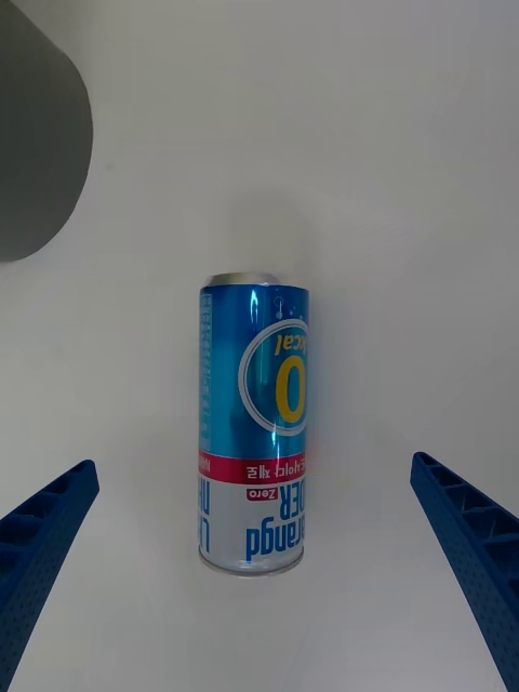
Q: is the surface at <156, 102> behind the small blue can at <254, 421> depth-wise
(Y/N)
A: Y
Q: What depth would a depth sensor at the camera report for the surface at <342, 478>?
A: 21.6 cm
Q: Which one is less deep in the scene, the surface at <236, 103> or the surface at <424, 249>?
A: The surface at <424, 249>
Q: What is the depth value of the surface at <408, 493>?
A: 20.3 cm
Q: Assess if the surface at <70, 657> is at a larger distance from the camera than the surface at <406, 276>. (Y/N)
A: Y
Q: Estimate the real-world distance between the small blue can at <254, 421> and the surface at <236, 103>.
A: 17.9 cm
